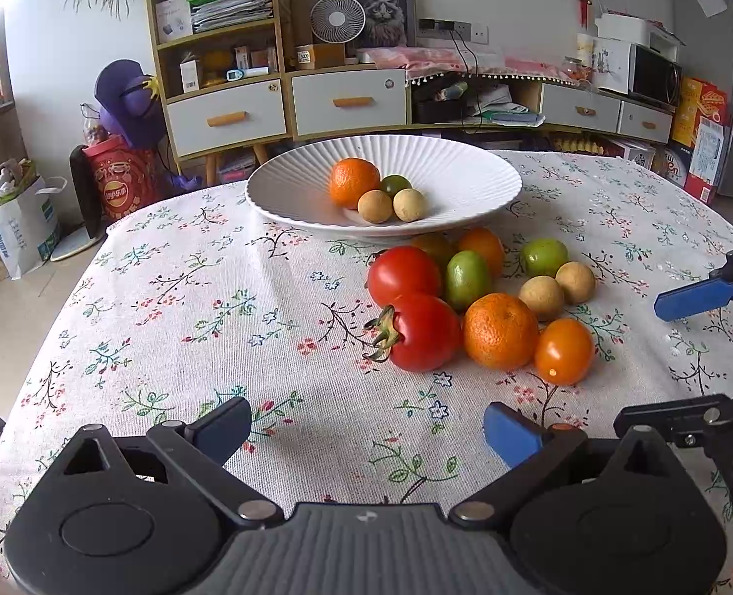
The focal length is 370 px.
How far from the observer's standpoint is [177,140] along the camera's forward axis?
0.938 meters

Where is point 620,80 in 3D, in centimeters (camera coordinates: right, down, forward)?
(108.1, -94.9, 109.2)

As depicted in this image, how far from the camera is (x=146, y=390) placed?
16.2 centimetres

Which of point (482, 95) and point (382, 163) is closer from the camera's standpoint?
point (382, 163)

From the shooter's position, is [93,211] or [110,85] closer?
[110,85]

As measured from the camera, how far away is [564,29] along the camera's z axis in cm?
113.4

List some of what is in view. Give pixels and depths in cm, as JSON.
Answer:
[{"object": "plate", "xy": [289, 177], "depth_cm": 28.9}, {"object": "tomatoes", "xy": [423, 331], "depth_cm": 15.2}]

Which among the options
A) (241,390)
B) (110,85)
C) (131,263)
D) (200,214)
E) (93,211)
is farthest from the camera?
(93,211)

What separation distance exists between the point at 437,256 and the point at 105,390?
0.665 ft

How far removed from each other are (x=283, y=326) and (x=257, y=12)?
103.9 centimetres

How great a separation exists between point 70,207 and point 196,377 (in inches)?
58.95

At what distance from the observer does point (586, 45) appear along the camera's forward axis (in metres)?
1.146

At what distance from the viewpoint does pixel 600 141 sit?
1321 mm

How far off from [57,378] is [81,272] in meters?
1.012

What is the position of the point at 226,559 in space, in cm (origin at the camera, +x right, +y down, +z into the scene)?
(-2.1, 3.8, 4.1)

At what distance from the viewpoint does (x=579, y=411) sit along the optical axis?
5.53 inches

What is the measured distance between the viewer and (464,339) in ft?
0.530

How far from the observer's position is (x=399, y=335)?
15.0 centimetres
